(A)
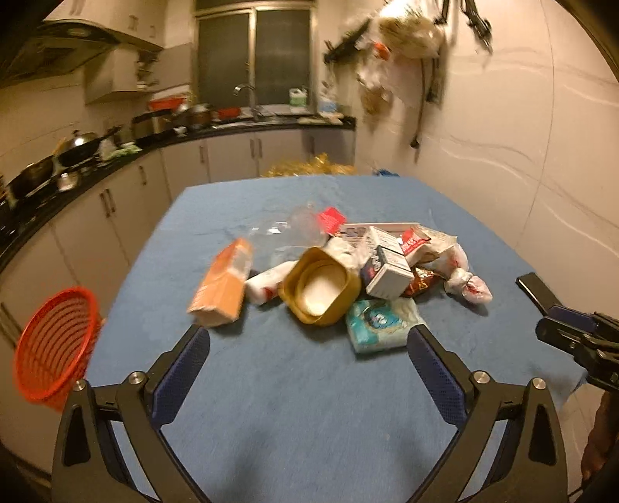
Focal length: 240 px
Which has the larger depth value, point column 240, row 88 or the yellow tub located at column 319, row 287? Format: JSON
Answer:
{"value": "point column 240, row 88"}
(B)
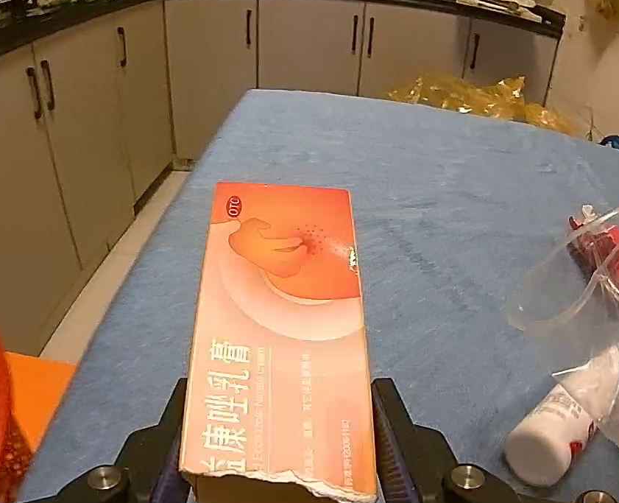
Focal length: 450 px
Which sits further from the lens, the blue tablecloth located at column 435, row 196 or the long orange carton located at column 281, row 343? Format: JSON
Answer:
{"value": "blue tablecloth"}
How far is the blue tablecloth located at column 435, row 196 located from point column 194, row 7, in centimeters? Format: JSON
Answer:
{"value_cm": 142.8}
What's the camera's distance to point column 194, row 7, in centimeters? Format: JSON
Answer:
{"value_cm": 139.3}
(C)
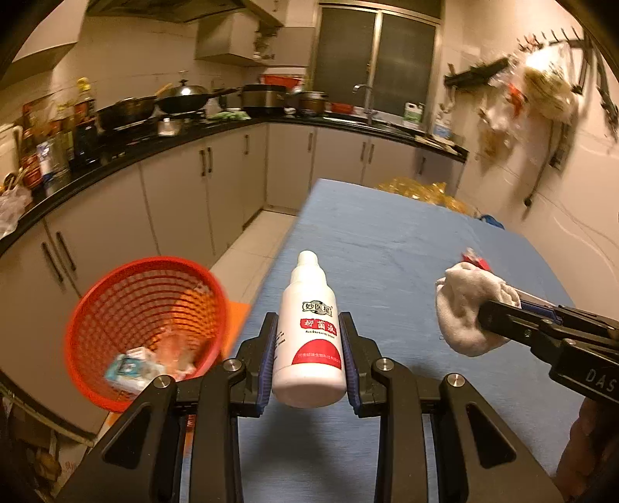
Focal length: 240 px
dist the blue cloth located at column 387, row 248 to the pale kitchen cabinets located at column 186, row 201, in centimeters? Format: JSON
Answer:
{"value_cm": 88.1}
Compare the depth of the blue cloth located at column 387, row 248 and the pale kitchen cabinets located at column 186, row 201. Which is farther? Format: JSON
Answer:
{"value": "pale kitchen cabinets"}
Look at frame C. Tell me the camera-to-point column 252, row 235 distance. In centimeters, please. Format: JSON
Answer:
{"value_cm": 161.6}
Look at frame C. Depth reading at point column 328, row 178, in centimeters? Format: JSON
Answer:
{"value_cm": 162.4}
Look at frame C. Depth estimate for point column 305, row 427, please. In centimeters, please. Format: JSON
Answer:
{"value_cm": 14.4}
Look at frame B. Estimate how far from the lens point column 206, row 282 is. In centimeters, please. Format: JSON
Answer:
{"value_cm": 12.0}
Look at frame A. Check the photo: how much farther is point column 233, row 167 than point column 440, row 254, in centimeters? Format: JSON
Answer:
{"value_cm": 127.7}
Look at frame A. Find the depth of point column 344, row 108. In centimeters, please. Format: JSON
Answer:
{"value_cm": 160.7}
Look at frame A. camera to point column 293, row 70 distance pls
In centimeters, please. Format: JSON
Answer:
{"value_cm": 163.6}
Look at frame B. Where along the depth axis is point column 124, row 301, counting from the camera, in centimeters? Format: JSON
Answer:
{"value_cm": 22.0}
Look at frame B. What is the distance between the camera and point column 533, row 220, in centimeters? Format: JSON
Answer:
{"value_cm": 32.2}
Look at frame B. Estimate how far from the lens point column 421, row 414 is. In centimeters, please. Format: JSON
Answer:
{"value_cm": 18.1}
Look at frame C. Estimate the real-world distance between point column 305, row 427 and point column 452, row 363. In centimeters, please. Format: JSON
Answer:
{"value_cm": 16.2}
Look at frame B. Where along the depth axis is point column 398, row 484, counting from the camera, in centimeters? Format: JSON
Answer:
{"value_cm": 8.2}
